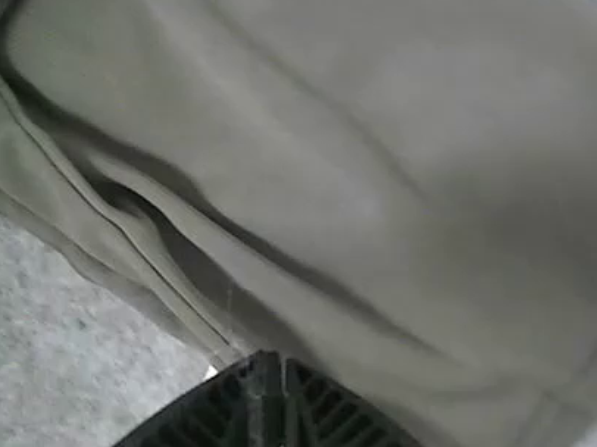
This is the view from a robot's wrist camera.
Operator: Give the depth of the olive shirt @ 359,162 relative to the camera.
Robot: Approximately 189mm
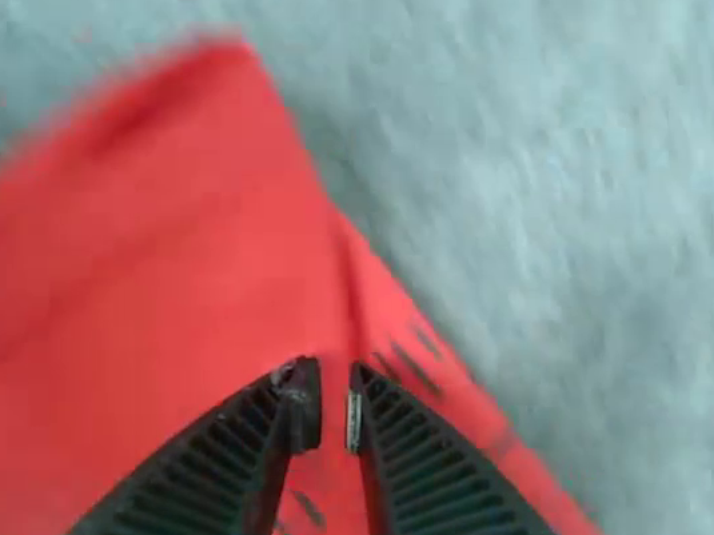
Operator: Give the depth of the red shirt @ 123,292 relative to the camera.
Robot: Approximately 144mm
